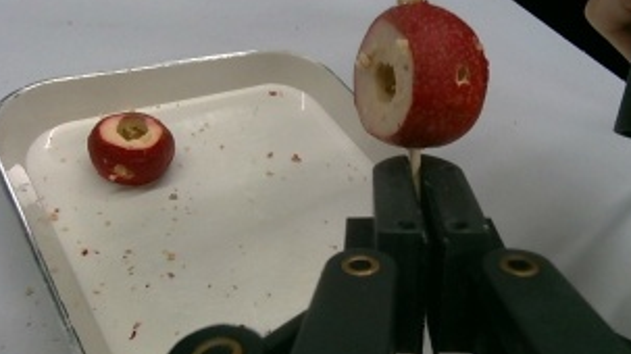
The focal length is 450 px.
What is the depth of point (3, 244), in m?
0.147
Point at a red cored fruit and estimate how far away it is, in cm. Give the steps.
Position in the image: (132, 146)
Edges: (131, 113), (131, 184)
Span in pixels = 184 − 113 = 71 px
Actual span ≈ 2.8 cm
Distance from the camera = focal length × actual span ÷ span in pixels = 450 × 2.8 ÷ 71 = 17.7 cm
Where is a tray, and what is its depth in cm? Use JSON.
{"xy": [190, 253], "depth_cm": 16.3}
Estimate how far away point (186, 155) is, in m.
0.193
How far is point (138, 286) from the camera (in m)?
0.149
